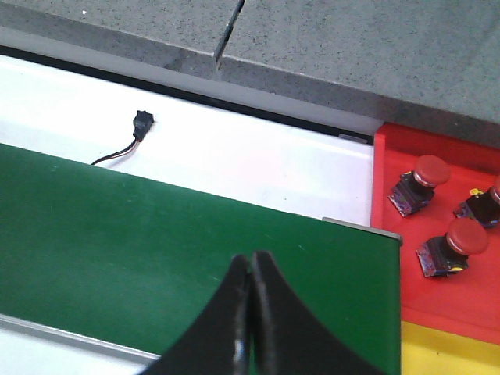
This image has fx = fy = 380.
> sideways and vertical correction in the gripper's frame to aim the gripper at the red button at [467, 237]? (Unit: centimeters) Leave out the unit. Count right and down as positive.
20.6, 10.9
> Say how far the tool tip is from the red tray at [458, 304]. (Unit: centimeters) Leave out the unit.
37.3
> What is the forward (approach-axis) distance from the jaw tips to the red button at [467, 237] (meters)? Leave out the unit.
0.221
